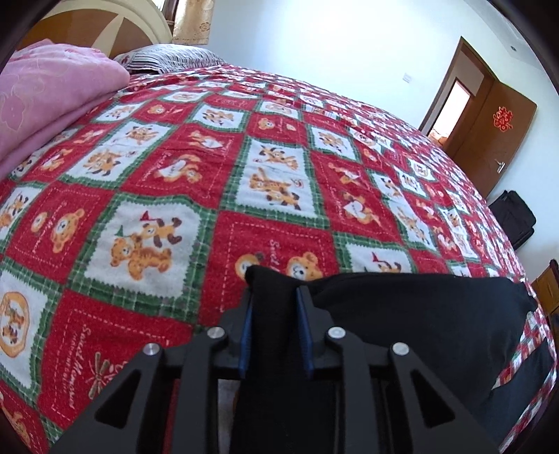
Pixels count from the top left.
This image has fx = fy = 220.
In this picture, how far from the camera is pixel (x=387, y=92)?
About 158.3 centimetres

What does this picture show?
A bed covered with a red, white and green teddy-bear quilt, with dark gripper fingers in the foreground, a pink cloth at the left and a wooden door in the background.

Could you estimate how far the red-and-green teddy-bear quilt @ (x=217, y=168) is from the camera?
About 20.1 centimetres

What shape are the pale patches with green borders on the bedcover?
They are square.

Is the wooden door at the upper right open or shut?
Open

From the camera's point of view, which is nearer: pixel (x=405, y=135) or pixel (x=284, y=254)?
Pixel (x=284, y=254)

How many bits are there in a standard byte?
Eight

